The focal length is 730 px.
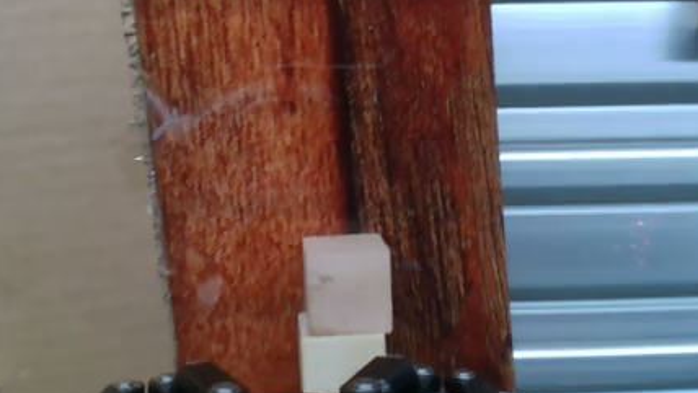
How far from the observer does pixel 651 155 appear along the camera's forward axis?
0.298 metres

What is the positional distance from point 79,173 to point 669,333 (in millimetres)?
242

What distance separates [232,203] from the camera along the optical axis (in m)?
0.282

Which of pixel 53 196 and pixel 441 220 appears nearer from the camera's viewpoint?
pixel 53 196

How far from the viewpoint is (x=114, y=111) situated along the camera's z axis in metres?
0.267

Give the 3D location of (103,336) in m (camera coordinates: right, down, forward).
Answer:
(-0.093, 0.053, 0.278)

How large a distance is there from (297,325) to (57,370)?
3.64 inches

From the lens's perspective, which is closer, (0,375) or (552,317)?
(0,375)

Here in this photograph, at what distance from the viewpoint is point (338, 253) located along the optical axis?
26.0 cm

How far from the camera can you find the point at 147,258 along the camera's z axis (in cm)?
27.6

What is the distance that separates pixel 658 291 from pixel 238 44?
193mm

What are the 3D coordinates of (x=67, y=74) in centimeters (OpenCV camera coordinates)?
(-10.3, -4.5, 26.3)

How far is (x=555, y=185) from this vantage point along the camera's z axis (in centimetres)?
29.6

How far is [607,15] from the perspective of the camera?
0.288 metres

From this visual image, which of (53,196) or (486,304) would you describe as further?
(486,304)

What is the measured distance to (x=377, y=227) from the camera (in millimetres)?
289

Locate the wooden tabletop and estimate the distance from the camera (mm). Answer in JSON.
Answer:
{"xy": [269, 74], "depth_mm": 276}

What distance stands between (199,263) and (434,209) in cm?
9.4
